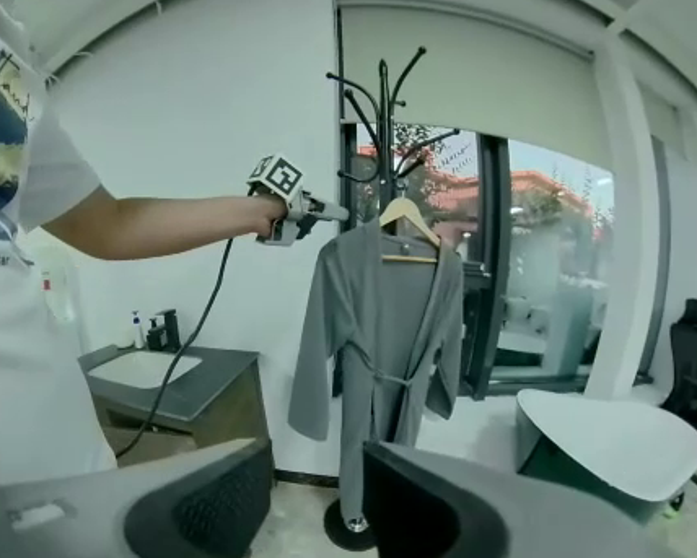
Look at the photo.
Q: Say the depth of the spot at (510, 438). No need to be exact.
A: About 912 millimetres.
Q: Say the depth of the vanity seen at (201, 397). No need to be exact.
A: About 550 millimetres.
Q: Say the depth of the spot at (541, 342). No need to be exact.
A: About 1220 millimetres.
Q: Say the depth of the spot at (106, 430). No need to be exact.
A: About 454 millimetres.
Q: Say the depth of the spot at (375, 347). No need to be exact.
A: About 612 millimetres.
Q: Say the depth of the spot at (192, 170). No need to be exact.
A: About 856 millimetres.
